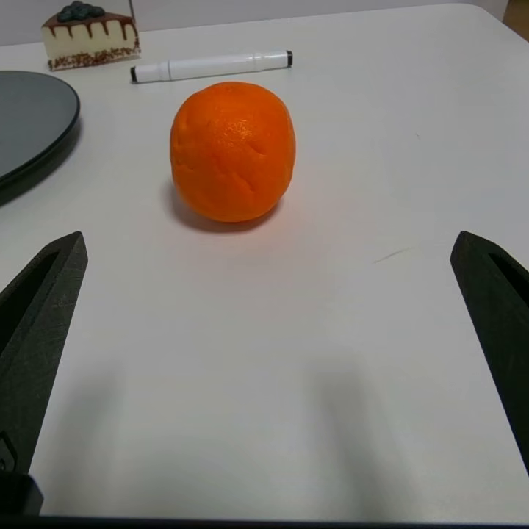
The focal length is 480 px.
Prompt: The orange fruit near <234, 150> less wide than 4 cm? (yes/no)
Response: No.

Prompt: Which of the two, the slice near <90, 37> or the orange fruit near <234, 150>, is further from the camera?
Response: slice

